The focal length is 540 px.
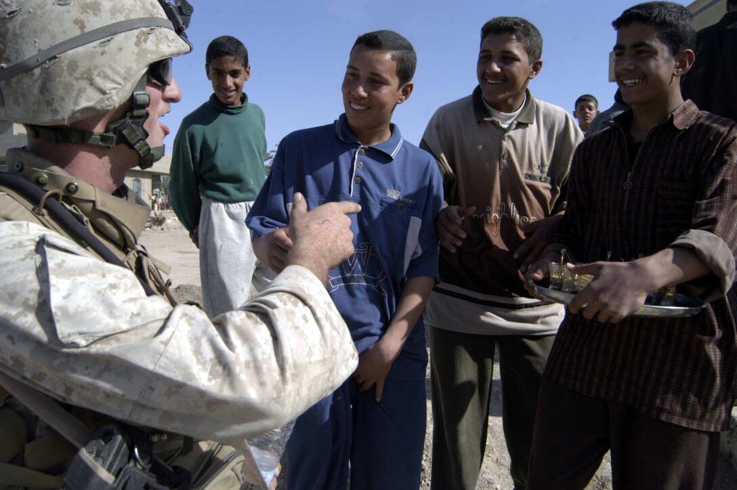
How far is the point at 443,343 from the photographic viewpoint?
2758 millimetres

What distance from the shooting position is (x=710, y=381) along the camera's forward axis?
193 centimetres

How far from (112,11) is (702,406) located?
2.29 m

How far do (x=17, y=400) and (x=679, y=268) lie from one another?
6.36 ft

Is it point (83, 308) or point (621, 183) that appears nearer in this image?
point (83, 308)

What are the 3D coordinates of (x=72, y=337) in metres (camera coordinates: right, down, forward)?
(-0.56, 0.18, 1.02)

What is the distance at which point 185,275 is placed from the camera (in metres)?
9.91

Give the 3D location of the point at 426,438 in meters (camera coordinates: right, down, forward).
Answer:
(0.41, 1.36, 3.78)

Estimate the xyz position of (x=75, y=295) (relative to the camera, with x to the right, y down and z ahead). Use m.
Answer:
(-0.57, 0.10, 1.06)

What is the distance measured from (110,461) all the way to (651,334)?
6.11ft

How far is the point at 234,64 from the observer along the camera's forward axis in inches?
185

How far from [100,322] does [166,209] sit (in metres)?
37.8

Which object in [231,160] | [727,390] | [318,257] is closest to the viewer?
[318,257]

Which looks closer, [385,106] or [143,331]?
[143,331]

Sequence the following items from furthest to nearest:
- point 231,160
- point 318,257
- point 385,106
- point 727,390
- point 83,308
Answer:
point 231,160 → point 385,106 → point 727,390 → point 318,257 → point 83,308

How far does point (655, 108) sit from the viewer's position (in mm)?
2148

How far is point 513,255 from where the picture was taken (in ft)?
8.66

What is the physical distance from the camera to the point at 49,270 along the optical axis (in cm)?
105

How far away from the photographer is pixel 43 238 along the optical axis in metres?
1.11

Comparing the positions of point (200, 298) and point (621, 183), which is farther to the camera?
point (200, 298)

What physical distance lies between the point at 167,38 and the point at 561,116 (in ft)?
6.64

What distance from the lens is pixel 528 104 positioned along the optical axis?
2783 millimetres

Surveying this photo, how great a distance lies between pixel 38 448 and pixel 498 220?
6.86 feet
